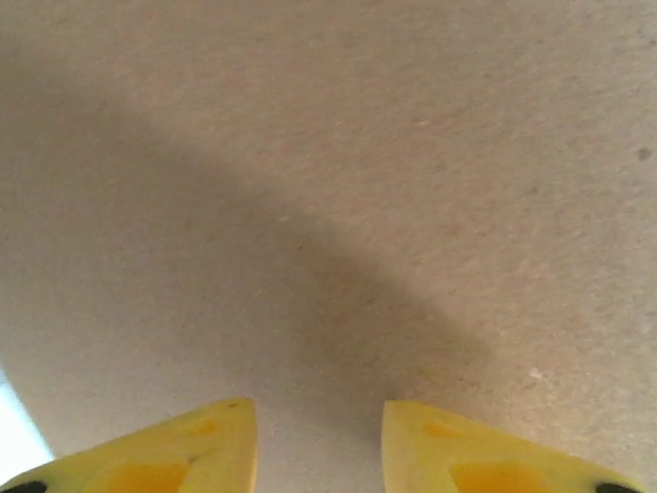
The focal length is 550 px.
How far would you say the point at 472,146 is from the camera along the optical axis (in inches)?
2.91

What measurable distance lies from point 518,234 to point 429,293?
1.6cm

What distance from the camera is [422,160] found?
0.077m

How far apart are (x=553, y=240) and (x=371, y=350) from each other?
0.035m

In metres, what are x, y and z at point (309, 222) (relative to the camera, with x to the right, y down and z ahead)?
(-0.003, -0.004, 0.086)

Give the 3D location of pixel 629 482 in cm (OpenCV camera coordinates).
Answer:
(3.6, 2.8, 6.7)

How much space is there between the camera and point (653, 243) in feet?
0.243

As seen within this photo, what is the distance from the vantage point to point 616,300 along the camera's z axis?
0.079 meters

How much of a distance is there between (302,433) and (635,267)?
0.221ft

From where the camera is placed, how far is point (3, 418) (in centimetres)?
14.4

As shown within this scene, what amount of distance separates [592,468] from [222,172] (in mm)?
65

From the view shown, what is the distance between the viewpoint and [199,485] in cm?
6.5

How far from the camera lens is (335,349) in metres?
0.098

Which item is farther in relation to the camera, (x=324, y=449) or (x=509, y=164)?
(x=324, y=449)

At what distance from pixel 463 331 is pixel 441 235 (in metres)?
0.017

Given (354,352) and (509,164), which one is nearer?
(509,164)

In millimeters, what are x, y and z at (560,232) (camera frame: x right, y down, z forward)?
(32, -2, 77)

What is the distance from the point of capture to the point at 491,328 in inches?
3.38

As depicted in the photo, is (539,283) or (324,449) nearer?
(539,283)

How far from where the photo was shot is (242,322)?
3.96 inches

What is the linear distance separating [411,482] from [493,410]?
0.092 ft
